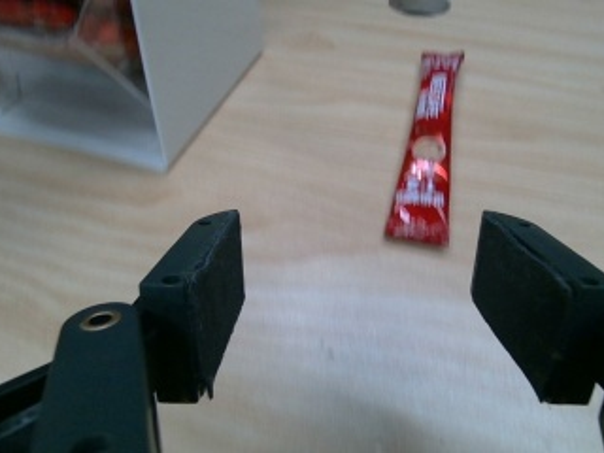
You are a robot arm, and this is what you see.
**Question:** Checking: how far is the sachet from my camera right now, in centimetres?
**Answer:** 20.5 cm

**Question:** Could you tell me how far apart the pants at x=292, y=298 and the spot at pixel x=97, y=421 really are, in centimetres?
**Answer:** I don't see the pants anywhere in the frame.

